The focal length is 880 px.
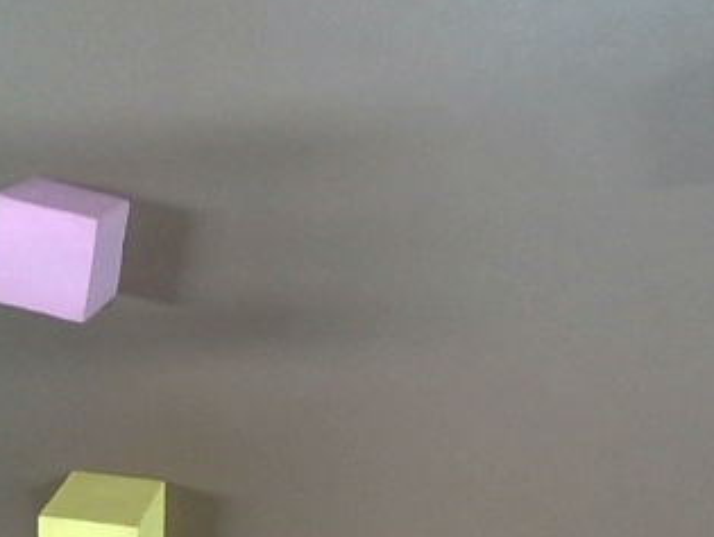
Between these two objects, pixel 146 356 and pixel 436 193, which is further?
pixel 146 356

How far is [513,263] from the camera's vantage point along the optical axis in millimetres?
533

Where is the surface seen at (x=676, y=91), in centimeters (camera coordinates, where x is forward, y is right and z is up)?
(49.9, 18.3, 10.1)

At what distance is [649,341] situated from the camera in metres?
0.539

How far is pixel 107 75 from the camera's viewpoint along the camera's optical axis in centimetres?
52.3

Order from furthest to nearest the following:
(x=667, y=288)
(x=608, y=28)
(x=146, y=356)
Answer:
(x=146, y=356) > (x=667, y=288) > (x=608, y=28)

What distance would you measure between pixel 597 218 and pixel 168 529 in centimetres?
35.4

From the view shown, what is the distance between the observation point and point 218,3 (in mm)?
507

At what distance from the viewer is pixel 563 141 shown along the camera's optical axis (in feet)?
1.678

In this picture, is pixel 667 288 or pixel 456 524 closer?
pixel 667 288

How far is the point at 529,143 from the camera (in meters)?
0.513

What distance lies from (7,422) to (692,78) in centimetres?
48.3

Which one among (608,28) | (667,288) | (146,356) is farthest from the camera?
(146,356)

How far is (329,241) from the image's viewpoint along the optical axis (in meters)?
0.539

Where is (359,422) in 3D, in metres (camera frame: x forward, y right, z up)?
(0.569, 0.002, -0.101)

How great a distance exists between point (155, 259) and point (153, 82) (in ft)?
0.353

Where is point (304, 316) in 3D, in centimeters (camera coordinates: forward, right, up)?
(55.3, -3.2, -3.0)

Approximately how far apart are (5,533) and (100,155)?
28.1 cm

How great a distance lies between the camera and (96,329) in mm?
567

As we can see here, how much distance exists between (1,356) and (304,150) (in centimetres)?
24.4

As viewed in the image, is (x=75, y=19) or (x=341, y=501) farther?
(x=341, y=501)

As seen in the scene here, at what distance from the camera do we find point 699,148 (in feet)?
1.662

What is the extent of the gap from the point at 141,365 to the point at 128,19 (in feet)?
0.704
